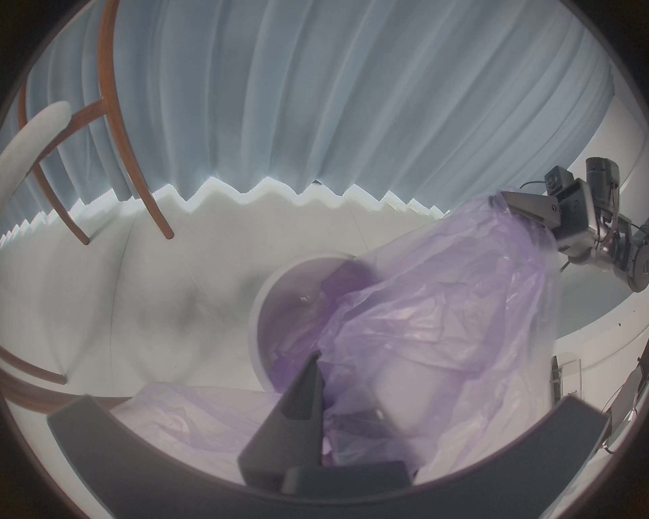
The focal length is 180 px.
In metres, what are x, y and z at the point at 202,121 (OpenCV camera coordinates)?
(-0.316, -0.360, 0.320)

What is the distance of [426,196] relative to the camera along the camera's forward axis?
2.747ft

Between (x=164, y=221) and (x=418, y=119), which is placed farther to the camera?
(x=418, y=119)

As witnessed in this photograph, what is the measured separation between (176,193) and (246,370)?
579mm

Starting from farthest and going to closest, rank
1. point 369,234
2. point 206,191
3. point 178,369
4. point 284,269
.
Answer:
point 369,234
point 206,191
point 178,369
point 284,269

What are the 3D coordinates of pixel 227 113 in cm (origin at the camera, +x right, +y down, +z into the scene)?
(-23.6, -36.0, 31.4)

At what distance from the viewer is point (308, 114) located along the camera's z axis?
1.231 ft

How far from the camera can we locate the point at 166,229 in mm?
359

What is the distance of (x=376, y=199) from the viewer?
0.78 m

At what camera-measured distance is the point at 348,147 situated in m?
0.50

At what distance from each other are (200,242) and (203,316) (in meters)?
0.20

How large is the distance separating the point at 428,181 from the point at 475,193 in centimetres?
39.5

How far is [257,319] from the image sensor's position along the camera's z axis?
17.8cm

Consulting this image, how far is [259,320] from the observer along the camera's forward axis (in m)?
0.18

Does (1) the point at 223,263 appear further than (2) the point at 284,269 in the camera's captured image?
Yes

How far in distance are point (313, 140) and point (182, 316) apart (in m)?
0.56

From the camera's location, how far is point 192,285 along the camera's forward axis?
0.37 meters

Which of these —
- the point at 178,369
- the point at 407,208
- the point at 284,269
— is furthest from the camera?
the point at 407,208

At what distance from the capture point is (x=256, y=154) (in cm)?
44.5

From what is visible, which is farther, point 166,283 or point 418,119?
point 418,119

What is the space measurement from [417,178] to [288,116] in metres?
0.61

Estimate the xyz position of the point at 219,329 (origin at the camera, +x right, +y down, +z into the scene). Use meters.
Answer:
(-0.240, 0.158, 0.348)

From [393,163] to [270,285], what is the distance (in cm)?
65.2
